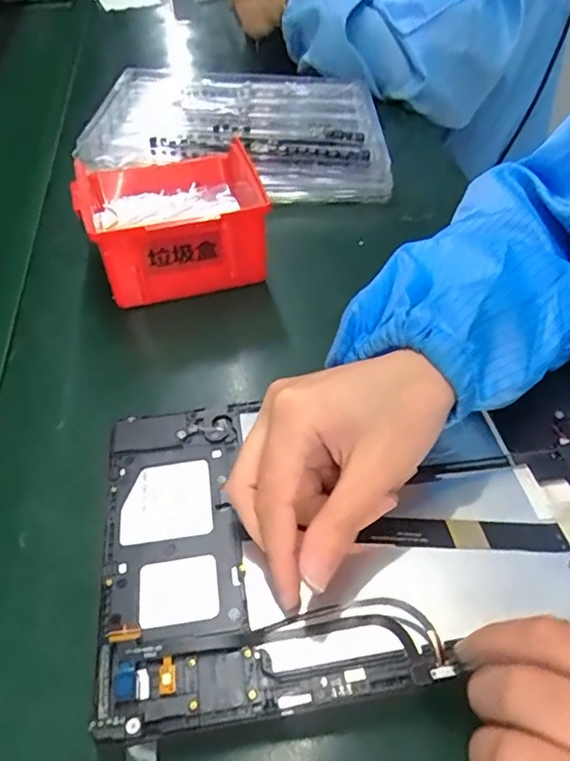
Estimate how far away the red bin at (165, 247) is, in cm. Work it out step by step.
Endpoints: (87, 234), (271, 207)
True size ≈ 14.5 cm
Size in the image = √((271 - 87)² + (234 - 207)²) = 186 px
Focal length ≈ 560 px
Distance from the camera = focal length · true size / size in the image = 560 · 14.5 / 186 = 43.7 cm
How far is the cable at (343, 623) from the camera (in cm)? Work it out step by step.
Endpoints: (242, 637), (449, 651)
True size ≈ 8.4 cm
Size in the image = √((449 - 242)² + (651 - 637)²) = 207 px
Distance from the camera = focal length · true size / size in the image = 560 · 8.4 / 207 = 22.7 cm
